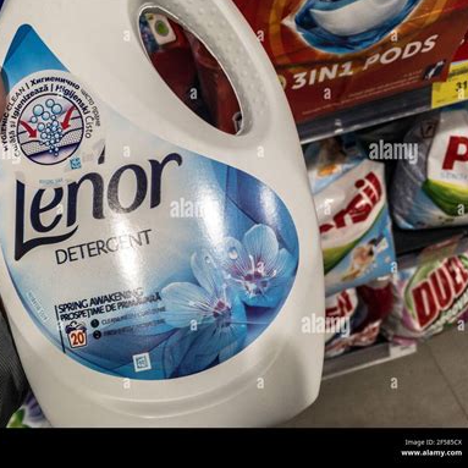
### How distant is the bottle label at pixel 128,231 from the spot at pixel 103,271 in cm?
Around 2.1 cm.

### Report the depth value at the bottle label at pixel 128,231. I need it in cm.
Around 42.7 cm.

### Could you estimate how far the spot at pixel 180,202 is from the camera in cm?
Around 43.0 cm.

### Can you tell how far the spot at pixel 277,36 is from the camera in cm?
Around 42.8 cm.

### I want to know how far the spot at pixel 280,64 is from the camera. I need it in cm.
Around 43.7 cm.

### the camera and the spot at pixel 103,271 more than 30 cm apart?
Yes.

